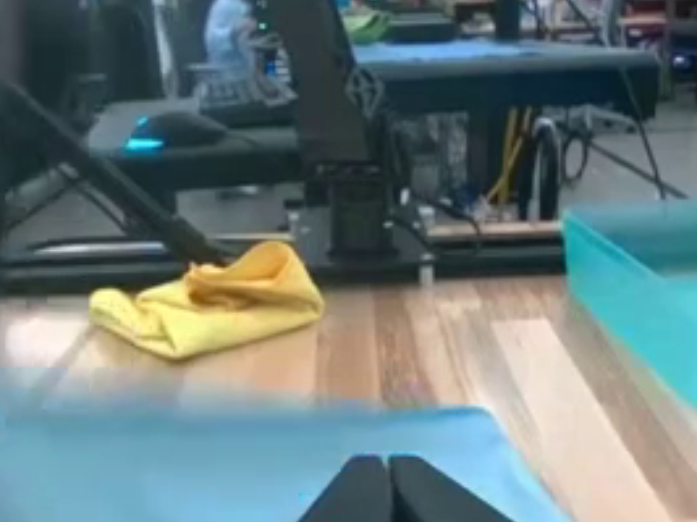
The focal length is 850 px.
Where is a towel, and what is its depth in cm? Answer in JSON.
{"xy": [237, 305], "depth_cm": 64.6}
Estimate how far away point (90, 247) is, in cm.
80.9
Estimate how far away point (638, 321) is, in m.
0.557
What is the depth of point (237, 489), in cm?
43.9
